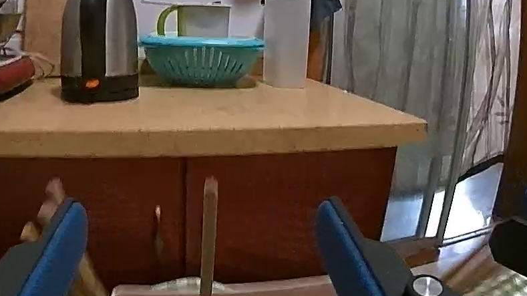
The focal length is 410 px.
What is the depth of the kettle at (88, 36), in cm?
73.9
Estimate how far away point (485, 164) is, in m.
1.794
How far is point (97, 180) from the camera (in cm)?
56.1
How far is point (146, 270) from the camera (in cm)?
60.3
